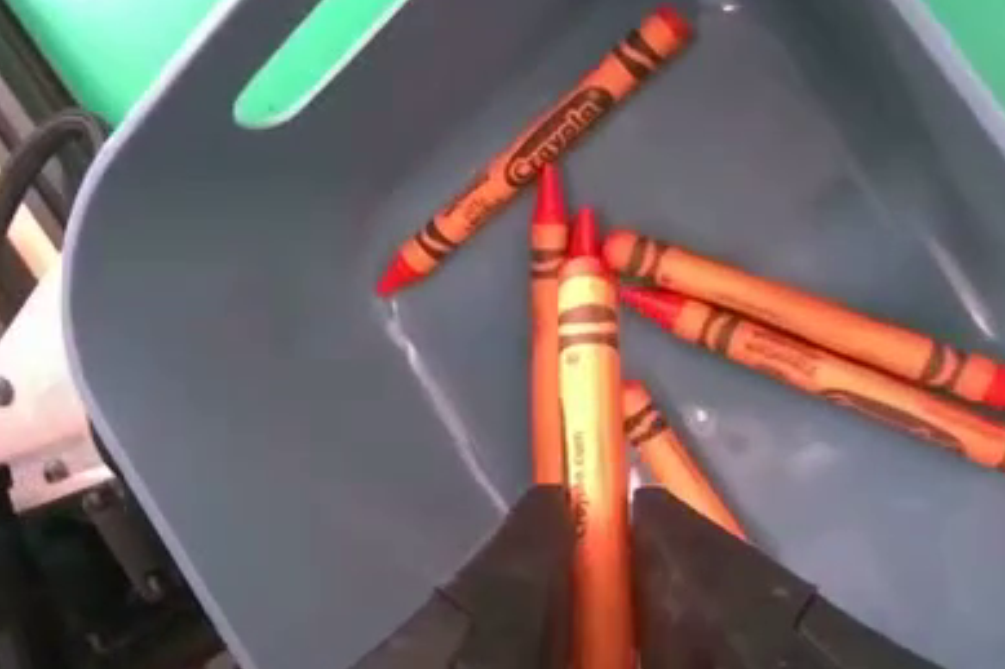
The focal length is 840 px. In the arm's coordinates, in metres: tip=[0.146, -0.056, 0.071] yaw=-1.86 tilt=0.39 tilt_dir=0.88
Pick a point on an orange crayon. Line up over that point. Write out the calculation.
Orange crayon: at (582, 432)
Going straight down, the gripper lands at: (703, 393)
Gap right in the picture ~ -0.002 m
Gap up in the picture ~ 0.013 m, after correcting for the viewing angle (in raw pixels, the point is below the landing spot)
Picture right, in the arm's axes = (cos(yaw), sin(yaw)) = (cos(-1.86), sin(-1.86)) = (-0.285, -0.958)
Picture up, in the arm's axes = (-sin(yaw), cos(yaw)) = (0.958, -0.285)
Move = gap right * picture right + gap up * picture up = -0.002 * (-0.285, -0.958) + 0.013 * (0.958, -0.285) = (0.013, -0.002) m
Target = tip + move = (0.146, -0.056) + (0.013, -0.002) = (0.159, -0.058) m
Length of the move = sqrt(0.013**2 + (-0.002)**2) = 0.013 m
Lined up before the move (within 0.02 m)? 0.013 < 0.02, so yes
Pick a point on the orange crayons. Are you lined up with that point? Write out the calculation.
Orange crayons: at (833, 337)
Going straight down, the gripper lands at: (703, 393)
Gap right in the picture ~ 0.026 m
Gap up in the picture ~ 0.015 m
Picture right, in the arm's axes = (cos(yaw), sin(yaw)) = (cos(-1.86), sin(-1.86)) = (-0.285, -0.958)
Picture up, in the arm's axes = (-sin(yaw), cos(yaw)) = (0.958, -0.285)
Move = gap right * picture right + gap up * picture up = 0.026 * (-0.285, -0.958) + 0.015 * (0.958, -0.285) = (0.007, -0.029) m
Target = tip + move = (0.146, -0.056) + (0.007, -0.029) = (0.153, -0.085) m
Length of the move = sqrt(0.007**2 + (-0.029)**2) = 0.030 m
Lined up (within 0.02 m)? 0.030 >= 0.02, so no
